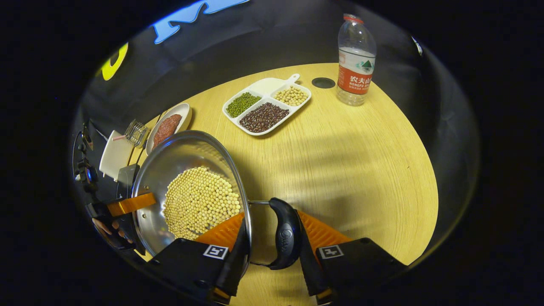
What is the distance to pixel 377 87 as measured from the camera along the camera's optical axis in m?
0.233

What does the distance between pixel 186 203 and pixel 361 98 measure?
1.261ft

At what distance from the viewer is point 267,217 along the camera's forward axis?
16.3cm

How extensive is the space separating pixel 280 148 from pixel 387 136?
0.190 meters

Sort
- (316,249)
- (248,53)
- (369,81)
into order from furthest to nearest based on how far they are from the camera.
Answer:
(248,53) → (369,81) → (316,249)

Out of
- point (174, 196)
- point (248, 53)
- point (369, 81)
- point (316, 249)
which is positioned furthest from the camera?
point (248, 53)

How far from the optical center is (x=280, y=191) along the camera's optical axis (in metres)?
0.177

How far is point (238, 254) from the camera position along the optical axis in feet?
0.208

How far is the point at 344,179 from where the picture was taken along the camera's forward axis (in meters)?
0.162

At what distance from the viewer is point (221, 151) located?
0.465ft

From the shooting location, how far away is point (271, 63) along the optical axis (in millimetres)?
355

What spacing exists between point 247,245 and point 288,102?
260 mm

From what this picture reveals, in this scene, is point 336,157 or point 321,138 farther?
point 321,138

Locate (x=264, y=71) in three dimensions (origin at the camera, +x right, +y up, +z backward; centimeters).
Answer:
(-2.8, 32.7, -38.0)

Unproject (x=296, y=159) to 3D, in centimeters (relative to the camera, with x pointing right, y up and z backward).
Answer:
(3.3, -0.5, -19.5)

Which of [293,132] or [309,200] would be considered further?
[293,132]

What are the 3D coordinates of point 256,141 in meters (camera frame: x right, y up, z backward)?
(-0.028, 0.028, -0.229)

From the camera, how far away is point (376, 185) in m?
0.143

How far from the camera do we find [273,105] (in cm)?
25.2

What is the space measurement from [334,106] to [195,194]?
0.312m

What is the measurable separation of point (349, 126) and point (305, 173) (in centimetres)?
12.1

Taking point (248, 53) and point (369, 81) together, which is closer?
point (369, 81)

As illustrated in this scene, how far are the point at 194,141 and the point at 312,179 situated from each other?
0.581 feet
